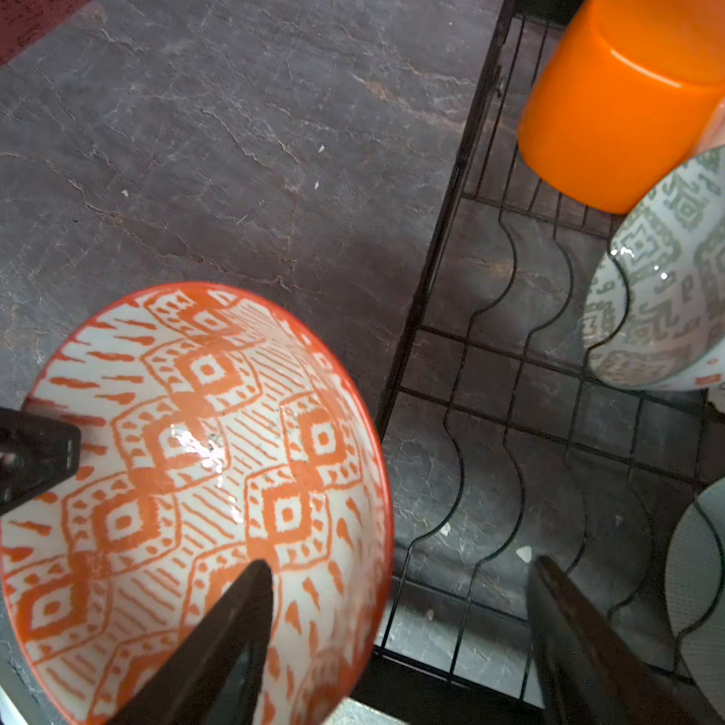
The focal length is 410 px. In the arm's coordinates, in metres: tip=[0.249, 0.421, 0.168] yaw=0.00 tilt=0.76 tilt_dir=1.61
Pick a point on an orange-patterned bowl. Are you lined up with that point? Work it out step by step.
Orange-patterned bowl: pixel (234, 469)
Where the gripper would land if lowered vertically: (390, 585)
Error right in the picture ≈ -0.060 m
Error up in the picture ≈ 0.026 m
Picture right, in the arm's axes = (cos(yaw), sin(yaw)) = (cos(0.00), sin(0.00)) = (1.000, 0.000)
Picture up, in the arm's axes = (-sin(yaw), cos(yaw)) = (0.000, 1.000)
Move = error right × picture right + error up × picture up = -0.060 × (1.000, 0.000) + 0.026 × (0.000, 1.000) = (-0.060, 0.026) m
Target = tip + move = (0.249, 0.421) + (-0.060, 0.026) = (0.189, 0.447) m
Length of the move = √((-0.060)² + 0.026²) = 0.065 m
Lined up (within 0.02 m)? 0.065 ≥ 0.02, so no
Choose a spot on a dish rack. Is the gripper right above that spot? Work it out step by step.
Dish rack: pixel (536, 461)
Where the gripper would land if lowered vertically: (390, 585)
Error right in the picture ≈ 0.084 m
Error up in the picture ≈ 0.032 m
Picture right, in the arm's axes = (cos(yaw), sin(yaw)) = (cos(0.00), sin(0.00)) = (1.000, 0.000)
Picture up, in the arm's axes = (-sin(yaw), cos(yaw)) = (0.000, 1.000)
Move = error right × picture right + error up × picture up = 0.084 × (1.000, 0.000) + 0.032 × (0.000, 1.000) = (0.084, 0.032) m
Target = tip + move = (0.249, 0.421) + (0.084, 0.032) = (0.333, 0.453) m
Length of the move = √(0.084² + 0.032²) = 0.090 m
Lined up (within 0.02 m)? 0.090 ≥ 0.02, so no
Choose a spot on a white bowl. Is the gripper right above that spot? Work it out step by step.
White bowl: pixel (718, 243)
Where the gripper would land if lowered vertically: (390, 585)
Error right in the picture ≈ 0.177 m
Error up in the picture ≈ 0.139 m
Picture right, in the arm's axes = (cos(yaw), sin(yaw)) = (cos(0.00), sin(0.00)) = (1.000, 0.000)
Picture up, in the arm's axes = (-sin(yaw), cos(yaw)) = (0.000, 1.000)
Move = error right × picture right + error up × picture up = 0.177 × (1.000, 0.000) + 0.139 × (0.000, 1.000) = (0.177, 0.139) m
Target = tip + move = (0.249, 0.421) + (0.177, 0.139) = (0.426, 0.560) m
Length of the move = √(0.177² + 0.139²) = 0.225 m
Lined up (within 0.02 m)? 0.225 ≥ 0.02, so no
